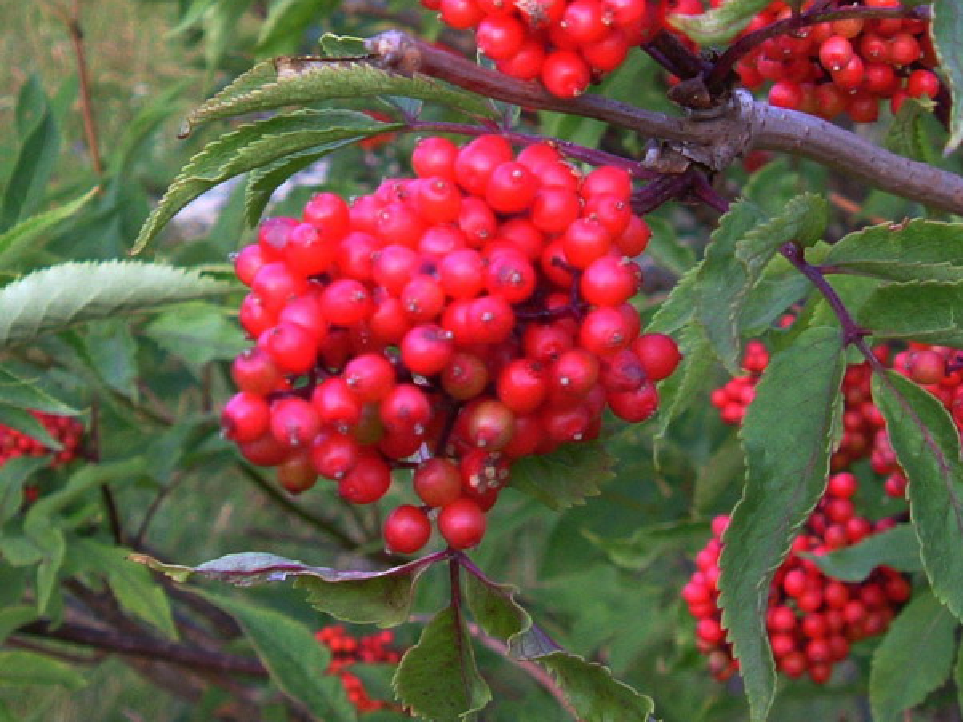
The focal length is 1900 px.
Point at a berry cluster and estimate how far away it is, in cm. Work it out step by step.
Position in the image: (443, 330)
Edges: (226, 433), (648, 234)
Size in the image = √((648 - 226)² + (433 - 234)²) = 467 px
True size ≈ 6.4 cm
Depth = focal length × true size / size in the image = 1900 × 6.4 / 467 = 26.0 cm
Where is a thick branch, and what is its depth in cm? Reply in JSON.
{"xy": [728, 133], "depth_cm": 27.8}
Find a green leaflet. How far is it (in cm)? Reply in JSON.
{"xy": [962, 529], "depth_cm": 28.1}
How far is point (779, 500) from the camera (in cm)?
27.9
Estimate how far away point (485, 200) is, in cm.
26.8
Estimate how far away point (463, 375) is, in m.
0.26
